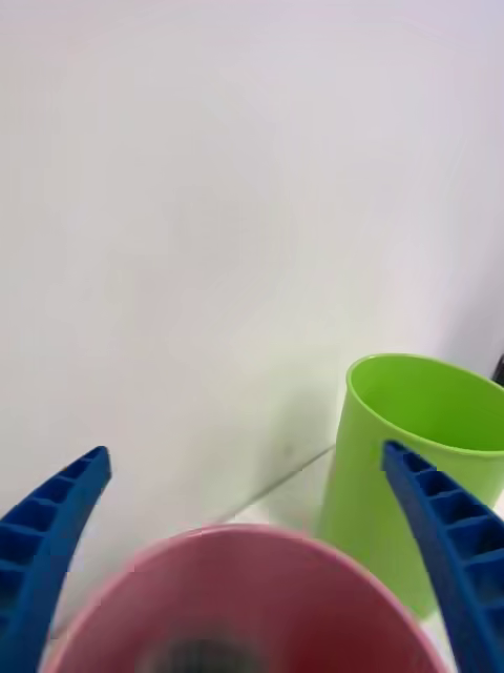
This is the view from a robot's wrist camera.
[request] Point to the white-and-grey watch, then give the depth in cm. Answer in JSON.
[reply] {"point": null, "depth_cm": null}
